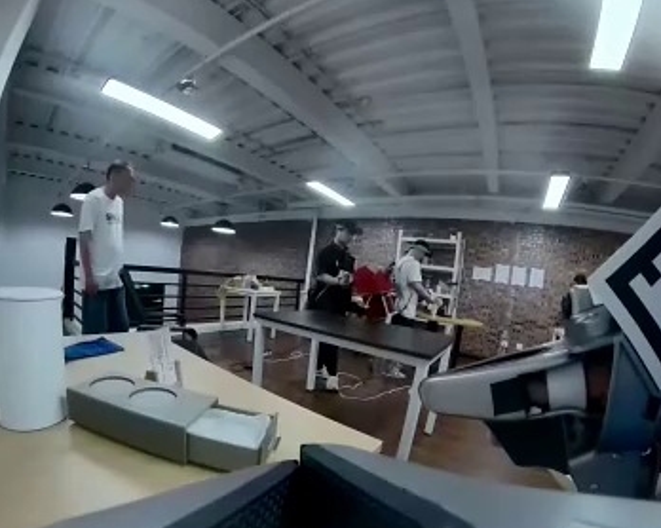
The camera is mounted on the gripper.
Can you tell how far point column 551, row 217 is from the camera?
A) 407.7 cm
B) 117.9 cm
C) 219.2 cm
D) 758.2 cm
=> A) 407.7 cm
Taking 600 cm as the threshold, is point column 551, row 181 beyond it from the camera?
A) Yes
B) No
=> B) No
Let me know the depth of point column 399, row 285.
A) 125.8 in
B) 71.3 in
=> A) 125.8 in
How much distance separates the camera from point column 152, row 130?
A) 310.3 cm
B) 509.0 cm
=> A) 310.3 cm
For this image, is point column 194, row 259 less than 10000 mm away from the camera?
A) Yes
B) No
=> A) Yes
